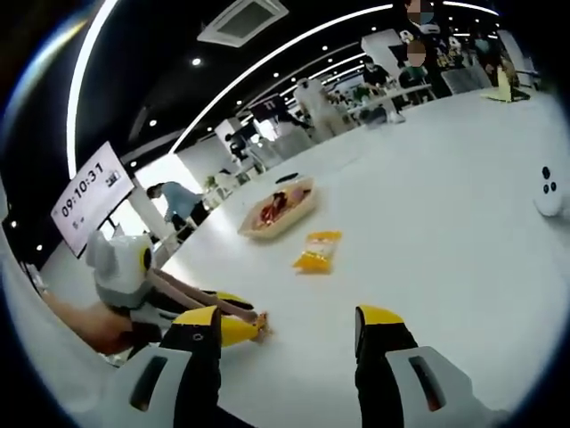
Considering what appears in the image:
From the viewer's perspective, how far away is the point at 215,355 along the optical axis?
2.74 inches

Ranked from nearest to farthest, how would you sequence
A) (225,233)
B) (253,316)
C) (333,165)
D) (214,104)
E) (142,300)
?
(142,300) → (253,316) → (333,165) → (225,233) → (214,104)

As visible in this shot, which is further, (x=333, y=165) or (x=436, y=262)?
(x=333, y=165)

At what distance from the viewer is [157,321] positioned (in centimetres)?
12.3

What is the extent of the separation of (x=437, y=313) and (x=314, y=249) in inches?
6.66

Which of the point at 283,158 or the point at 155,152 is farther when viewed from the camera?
the point at 155,152

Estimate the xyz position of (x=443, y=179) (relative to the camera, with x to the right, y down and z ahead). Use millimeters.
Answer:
(242, -64, 214)

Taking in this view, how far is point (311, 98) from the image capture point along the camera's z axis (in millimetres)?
1955

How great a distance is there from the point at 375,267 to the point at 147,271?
239 millimetres

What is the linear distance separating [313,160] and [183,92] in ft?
12.48

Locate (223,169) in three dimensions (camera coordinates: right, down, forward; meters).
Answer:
(-1.297, -1.029, 3.564)

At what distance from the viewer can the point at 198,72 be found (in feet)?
7.93

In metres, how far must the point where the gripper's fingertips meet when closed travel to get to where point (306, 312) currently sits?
0.07

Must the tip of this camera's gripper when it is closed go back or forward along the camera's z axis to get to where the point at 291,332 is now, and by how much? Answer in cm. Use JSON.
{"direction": "forward", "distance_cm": 4.7}

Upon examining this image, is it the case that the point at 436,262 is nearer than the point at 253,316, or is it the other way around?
the point at 436,262

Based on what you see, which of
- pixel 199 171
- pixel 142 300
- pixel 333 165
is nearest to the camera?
pixel 142 300

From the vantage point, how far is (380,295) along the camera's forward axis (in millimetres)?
154

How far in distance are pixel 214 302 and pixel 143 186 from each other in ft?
17.59

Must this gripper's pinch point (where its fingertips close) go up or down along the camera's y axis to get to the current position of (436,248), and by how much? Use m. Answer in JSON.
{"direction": "up", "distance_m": 0.027}

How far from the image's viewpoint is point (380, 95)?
8.206 feet

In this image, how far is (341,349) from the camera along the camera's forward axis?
0.13 meters

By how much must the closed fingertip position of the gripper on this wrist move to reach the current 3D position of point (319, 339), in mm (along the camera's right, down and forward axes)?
(18, 56, 23)

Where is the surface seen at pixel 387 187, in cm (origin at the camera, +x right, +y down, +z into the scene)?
(17.4, -5.8, 29.3)

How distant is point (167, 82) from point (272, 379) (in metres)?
3.87

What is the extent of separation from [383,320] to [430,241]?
0.434 feet

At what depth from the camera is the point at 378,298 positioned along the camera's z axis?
15.3 cm

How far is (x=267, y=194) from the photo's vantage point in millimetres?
690
